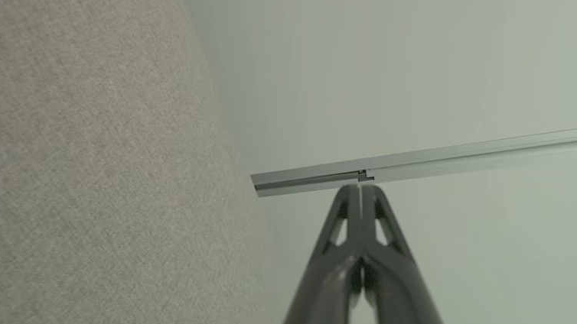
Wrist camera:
the surface at (375,117) camera distance (cm):
69.7
lens-to-surface at (18,143) distance (cm):
18.4
deeper of the surface at (555,163) and the surface at (249,198):
surface at (555,163)
measured depth of the surface at (403,151) (cm):
72.2
